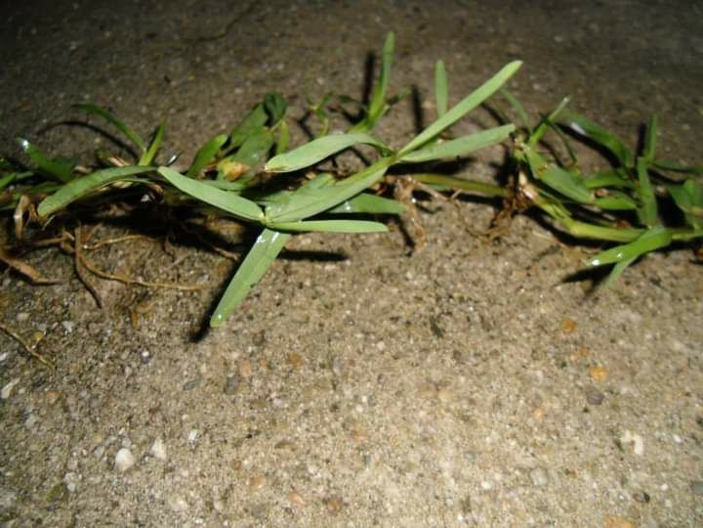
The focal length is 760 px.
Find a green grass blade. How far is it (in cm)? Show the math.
Position in the image: (326, 195)
Opposite edges: (268, 220), (392, 160)
Apparent span = sqrt((392 - 268)^2 + (220 - 160)^2) = 138 px
Real span: about 3.8 cm
Distance = focal length * real span / apparent span = 760 * 3.8 / 138 = 20.9 cm
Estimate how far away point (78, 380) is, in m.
0.23
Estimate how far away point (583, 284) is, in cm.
24.7
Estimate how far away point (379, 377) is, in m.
0.23
